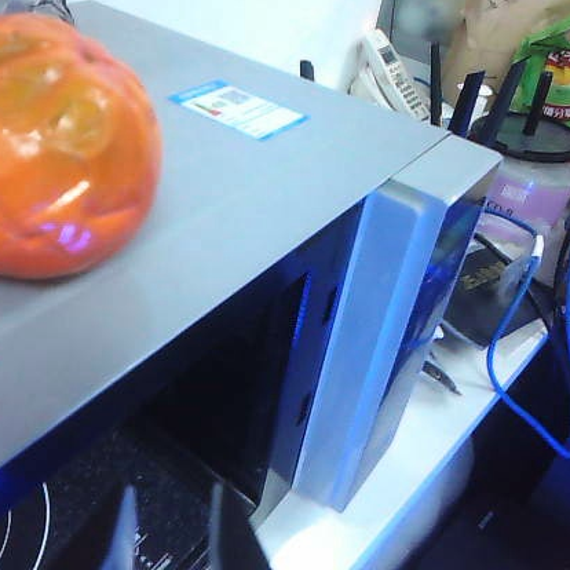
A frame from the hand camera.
How far the fingers are from the glossy orange? Give it in cm. Answer: 10.1
